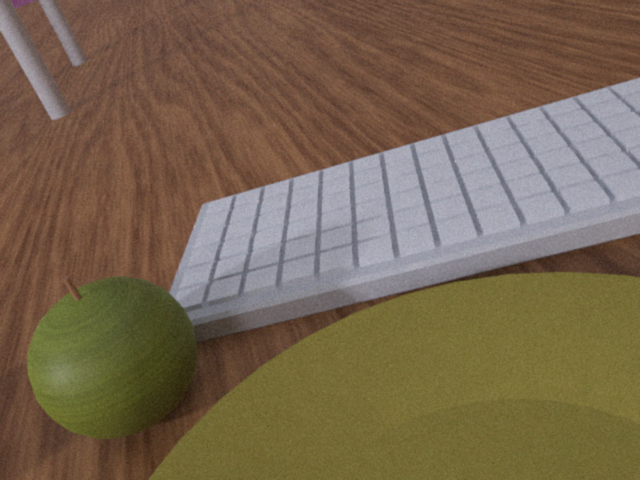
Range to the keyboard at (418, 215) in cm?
30.7 cm
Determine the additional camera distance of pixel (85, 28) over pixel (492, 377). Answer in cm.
142.7 cm
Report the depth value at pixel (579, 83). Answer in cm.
41.4 cm
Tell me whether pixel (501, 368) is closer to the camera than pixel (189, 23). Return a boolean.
true
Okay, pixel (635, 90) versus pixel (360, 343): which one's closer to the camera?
pixel (360, 343)
